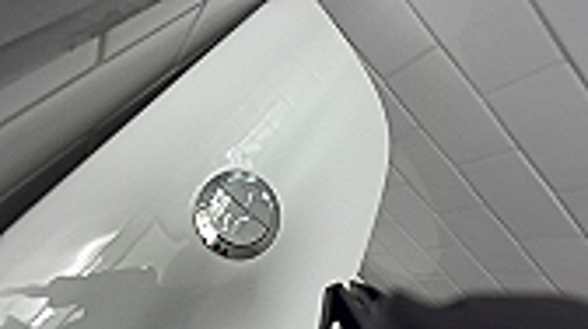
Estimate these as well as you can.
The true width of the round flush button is 2.3 inches.
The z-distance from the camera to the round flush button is 8.3 inches.
